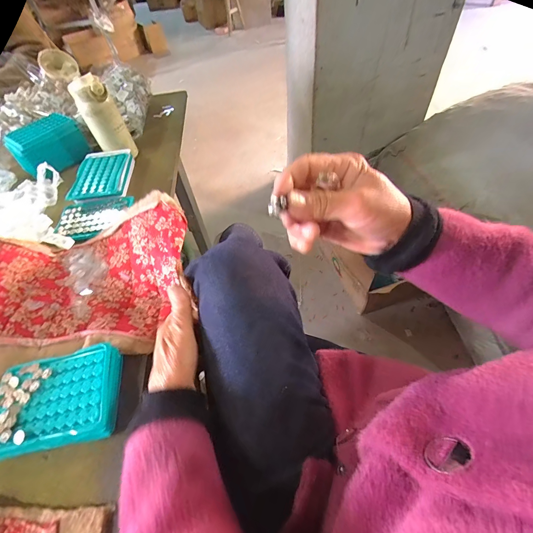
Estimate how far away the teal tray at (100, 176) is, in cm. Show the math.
Opposite edges: (65, 199), (129, 151)
Physical size ≈ 16.1 cm
Size in the image = √((129 − 65)² + (199 − 151)²) = 80 px
Focal length ≈ 290 px
Depth = focal length × physical size / size in the image = 290 × 16.1 / 80 = 58.4 cm
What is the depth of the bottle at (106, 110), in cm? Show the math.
Opposite edges: (91, 73), (133, 157)
Physical size ≈ 19.1 cm
Size in the image = √((133 − 91)² + (157 − 73)²) = 94 px
Depth = focal length × physical size / size in the image = 290 × 19.1 / 94 = 58.9 cm
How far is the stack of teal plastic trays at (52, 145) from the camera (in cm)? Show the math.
Opposite edges: (15, 160), (81, 130)
Physical size ≈ 16.4 cm
Size in the image = √((81 − 15)² + (160 − 130)²) = 72 px
Depth = focal length × physical size / size in the image = 290 × 16.4 / 72 = 66.1 cm
